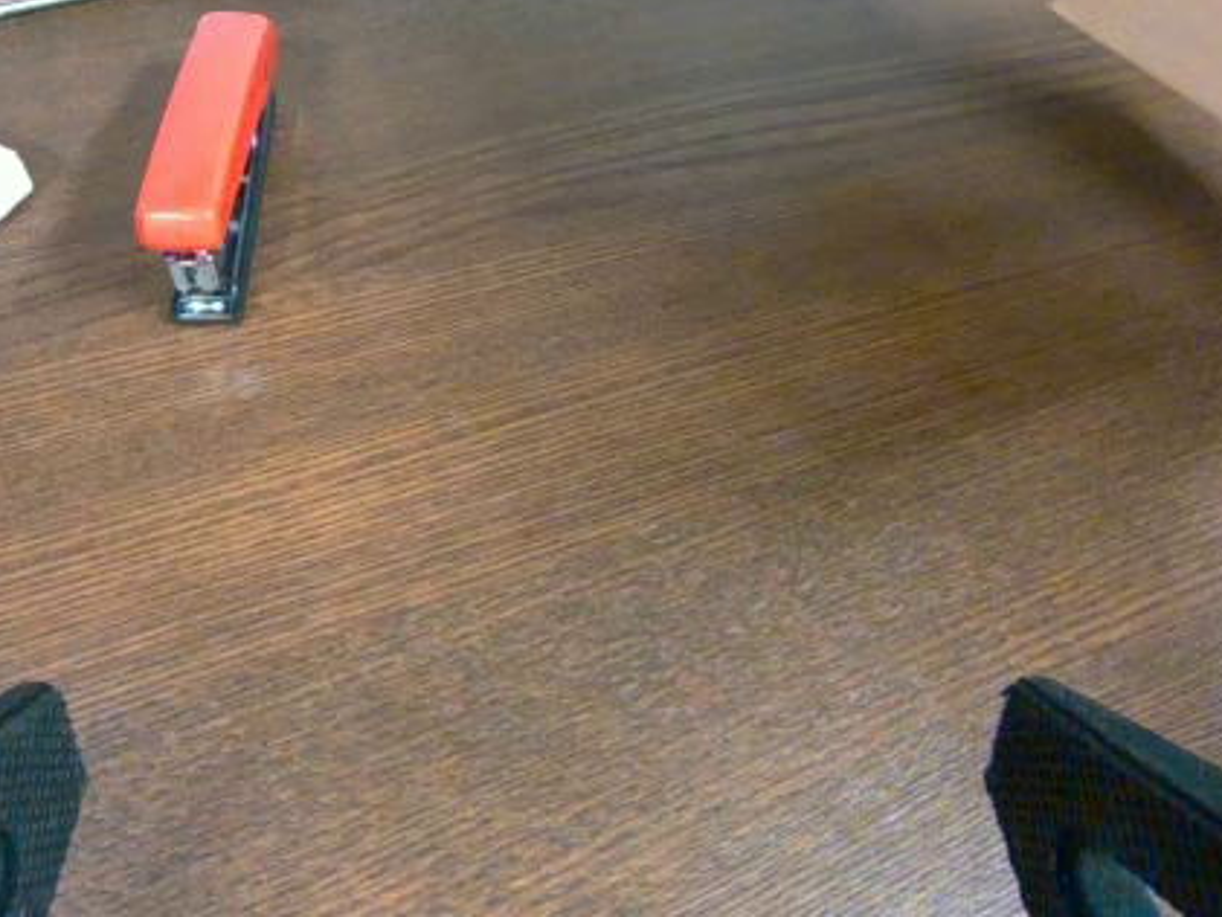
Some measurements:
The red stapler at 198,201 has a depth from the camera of twenty-two centimetres.
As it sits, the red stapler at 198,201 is four centimetres tall.
